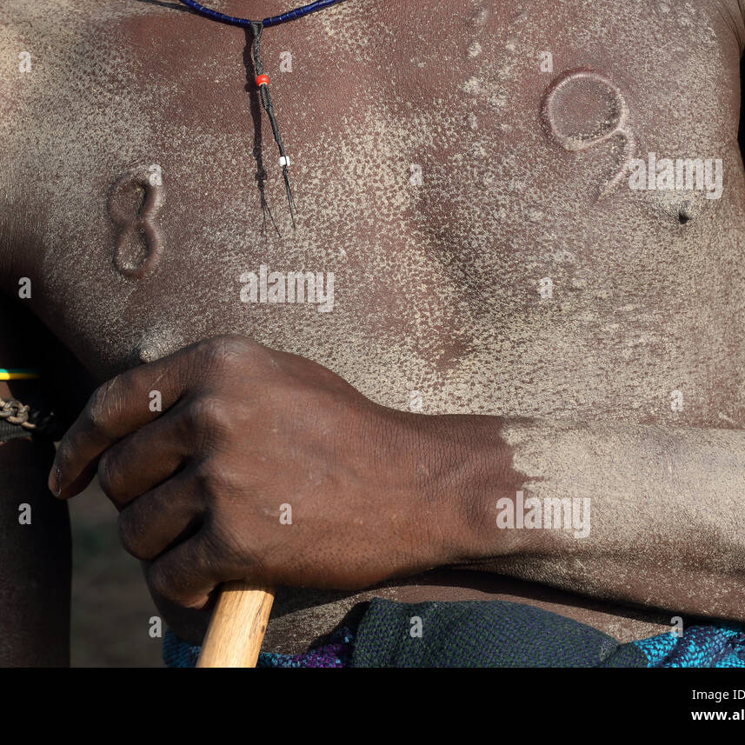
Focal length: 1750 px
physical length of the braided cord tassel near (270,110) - 3 inches.
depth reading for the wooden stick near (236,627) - 26 inches.
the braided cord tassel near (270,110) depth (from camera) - 28 inches.
